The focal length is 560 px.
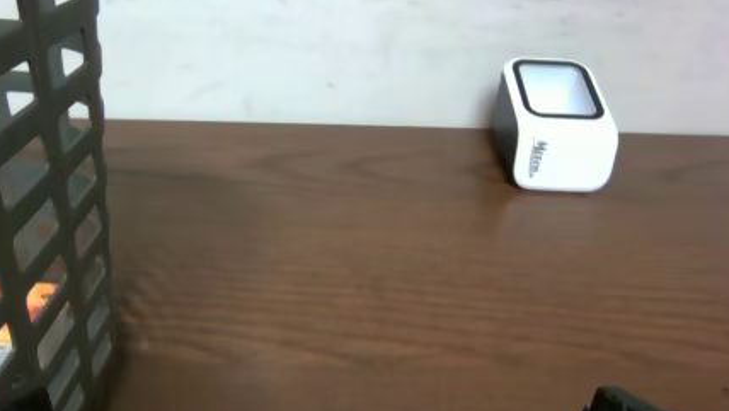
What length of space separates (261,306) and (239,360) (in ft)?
0.157

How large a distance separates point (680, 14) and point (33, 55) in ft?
2.032

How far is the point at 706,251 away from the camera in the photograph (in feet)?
1.489

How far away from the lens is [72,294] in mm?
213

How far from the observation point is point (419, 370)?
318 millimetres

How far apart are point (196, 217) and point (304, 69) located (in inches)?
8.82

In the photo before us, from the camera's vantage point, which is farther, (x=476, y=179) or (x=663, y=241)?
(x=476, y=179)

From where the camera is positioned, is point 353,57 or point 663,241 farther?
point 353,57

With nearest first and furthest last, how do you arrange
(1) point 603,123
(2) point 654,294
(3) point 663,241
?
(2) point 654,294 → (3) point 663,241 → (1) point 603,123

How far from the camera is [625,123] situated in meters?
0.648

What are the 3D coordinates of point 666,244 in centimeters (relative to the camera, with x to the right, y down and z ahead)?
(23.7, 3.1, 45.7)

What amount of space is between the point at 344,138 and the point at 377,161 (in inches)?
2.26

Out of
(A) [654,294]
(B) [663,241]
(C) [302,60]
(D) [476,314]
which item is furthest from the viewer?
(C) [302,60]

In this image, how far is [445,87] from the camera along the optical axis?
608 mm

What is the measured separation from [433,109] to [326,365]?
14.77 inches

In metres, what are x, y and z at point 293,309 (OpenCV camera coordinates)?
(-0.046, 0.067, 0.354)

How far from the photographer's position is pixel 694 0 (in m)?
0.586

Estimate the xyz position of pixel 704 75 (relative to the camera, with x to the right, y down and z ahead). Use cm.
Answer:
(36.2, -13.9, 62.7)

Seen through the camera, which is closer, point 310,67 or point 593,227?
point 593,227

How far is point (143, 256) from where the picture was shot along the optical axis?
38.6 cm

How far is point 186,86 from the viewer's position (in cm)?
58.0

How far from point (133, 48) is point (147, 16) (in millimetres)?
37

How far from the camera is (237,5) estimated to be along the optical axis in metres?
0.546
